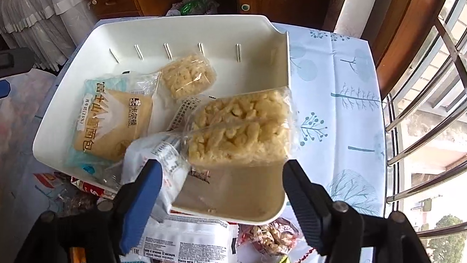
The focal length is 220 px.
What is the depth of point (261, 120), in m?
0.168
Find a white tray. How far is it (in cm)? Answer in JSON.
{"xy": [186, 31], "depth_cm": 30.3}
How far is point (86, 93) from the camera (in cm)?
28.6
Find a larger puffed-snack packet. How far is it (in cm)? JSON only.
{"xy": [243, 131], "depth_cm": 17.7}
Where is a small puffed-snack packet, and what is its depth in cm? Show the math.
Position in the image: (188, 74)
Edges: (167, 88), (209, 63)
Span in the image = sqrt((209 - 167)^2 + (88 - 63)^2) = 49 px
Physical span: about 7.0 cm
Depth = focal length * physical span / span in the image = 220 * 7.0 / 49 = 31.4 cm
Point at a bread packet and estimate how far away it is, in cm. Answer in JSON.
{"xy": [111, 124], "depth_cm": 25.8}
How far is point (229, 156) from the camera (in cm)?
18.3
